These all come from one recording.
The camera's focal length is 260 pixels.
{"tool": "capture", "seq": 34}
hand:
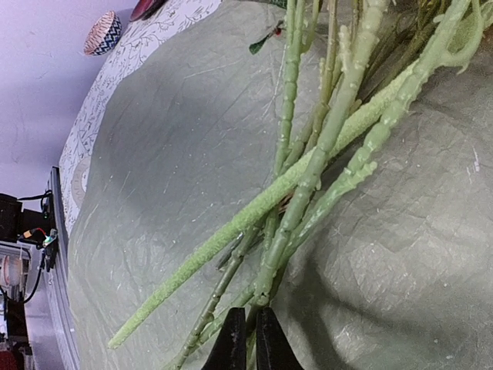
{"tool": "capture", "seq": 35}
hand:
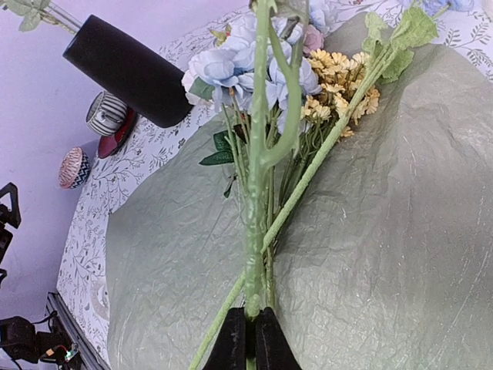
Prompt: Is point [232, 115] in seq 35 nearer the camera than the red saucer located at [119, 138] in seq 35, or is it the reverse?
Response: point [232, 115] in seq 35

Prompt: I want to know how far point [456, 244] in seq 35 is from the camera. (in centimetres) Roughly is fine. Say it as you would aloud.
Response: fourteen centimetres

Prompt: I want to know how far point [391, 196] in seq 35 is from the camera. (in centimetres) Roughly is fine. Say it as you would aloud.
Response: seventeen centimetres

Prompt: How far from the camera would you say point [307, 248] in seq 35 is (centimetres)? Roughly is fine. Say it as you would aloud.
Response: twenty-one centimetres

